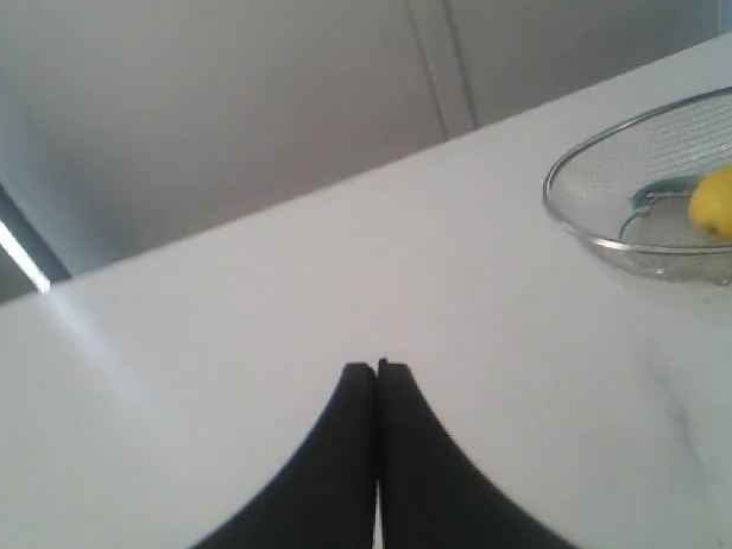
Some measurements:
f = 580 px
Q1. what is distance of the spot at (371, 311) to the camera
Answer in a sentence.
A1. The spot at (371, 311) lies at roughly 49.9 centimetres from the camera.

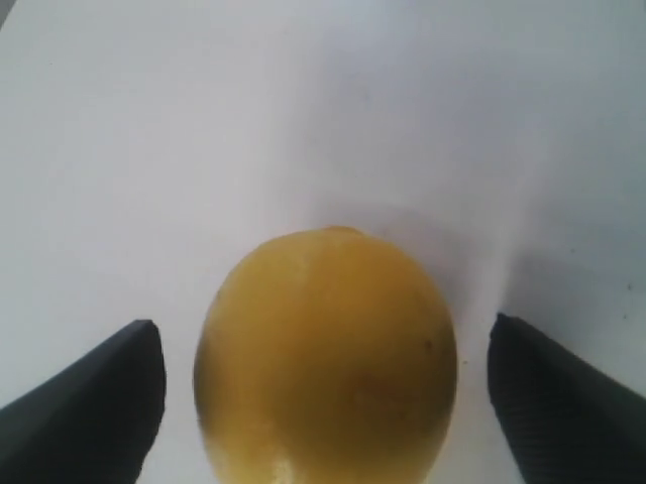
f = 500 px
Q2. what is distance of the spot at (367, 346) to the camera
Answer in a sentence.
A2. The spot at (367, 346) lies at roughly 9.7 centimetres from the camera.

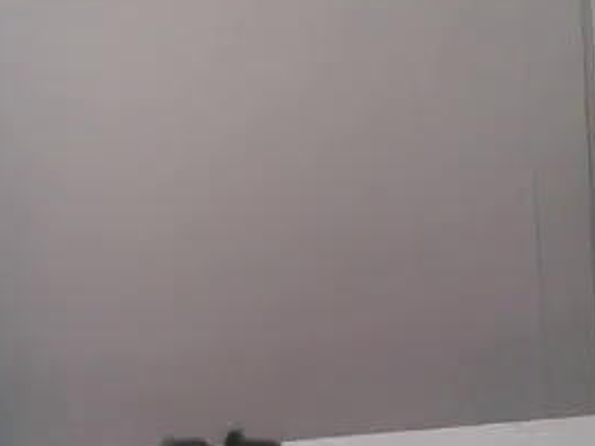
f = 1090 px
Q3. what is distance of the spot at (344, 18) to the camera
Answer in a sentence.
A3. The spot at (344, 18) lies at roughly 97.0 centimetres from the camera.

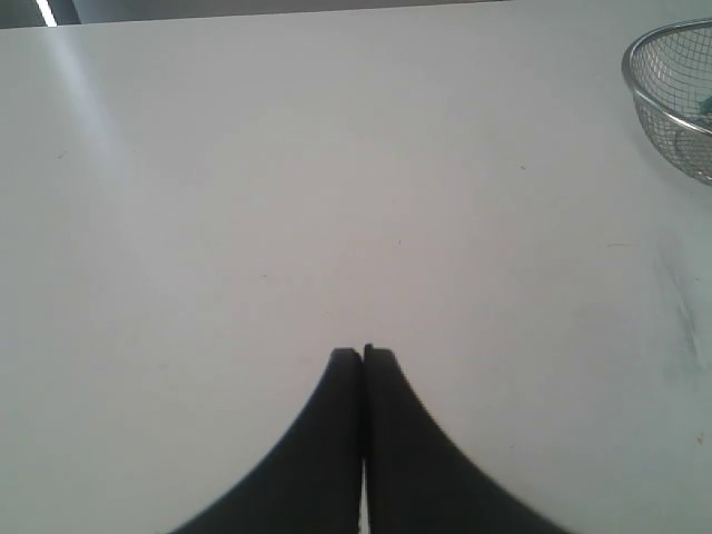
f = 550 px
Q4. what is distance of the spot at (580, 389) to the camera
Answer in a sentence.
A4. The spot at (580, 389) lies at roughly 26.6 centimetres from the camera.

